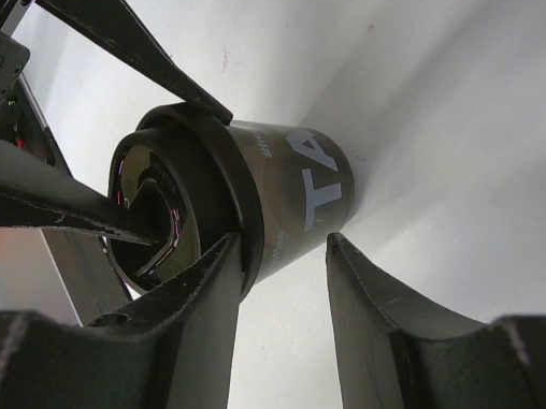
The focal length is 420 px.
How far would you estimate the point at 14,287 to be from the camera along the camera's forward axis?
669mm

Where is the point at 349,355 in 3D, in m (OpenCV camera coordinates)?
(0.018, 0.035, 0.097)

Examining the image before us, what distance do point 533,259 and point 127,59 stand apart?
0.572 feet

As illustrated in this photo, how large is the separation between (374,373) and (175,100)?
28.7 centimetres

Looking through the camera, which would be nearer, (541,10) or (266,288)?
(541,10)

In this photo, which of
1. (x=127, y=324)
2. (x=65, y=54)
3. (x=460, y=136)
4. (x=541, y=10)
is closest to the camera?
(x=127, y=324)

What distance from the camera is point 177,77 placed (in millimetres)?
147

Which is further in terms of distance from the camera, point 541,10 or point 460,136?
point 460,136

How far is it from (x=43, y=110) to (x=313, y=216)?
43.4 centimetres

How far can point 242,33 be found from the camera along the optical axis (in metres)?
0.264

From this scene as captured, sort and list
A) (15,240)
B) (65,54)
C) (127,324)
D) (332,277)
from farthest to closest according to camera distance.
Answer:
(15,240), (65,54), (332,277), (127,324)

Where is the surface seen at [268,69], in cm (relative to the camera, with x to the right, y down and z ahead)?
(-0.3, -8.2, 25.3)

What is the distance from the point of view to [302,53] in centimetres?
23.5

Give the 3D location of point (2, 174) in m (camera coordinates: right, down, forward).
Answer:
(-0.088, -0.010, 0.138)

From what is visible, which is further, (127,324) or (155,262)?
(155,262)

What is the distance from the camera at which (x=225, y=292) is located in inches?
4.39

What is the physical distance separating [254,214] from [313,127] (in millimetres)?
103

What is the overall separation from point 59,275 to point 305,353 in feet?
1.264

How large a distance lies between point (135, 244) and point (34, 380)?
0.490 ft

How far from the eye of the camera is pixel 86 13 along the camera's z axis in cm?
11.9

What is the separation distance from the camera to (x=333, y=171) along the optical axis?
0.664 ft

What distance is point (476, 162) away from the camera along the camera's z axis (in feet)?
0.592

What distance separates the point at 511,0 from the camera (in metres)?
0.162
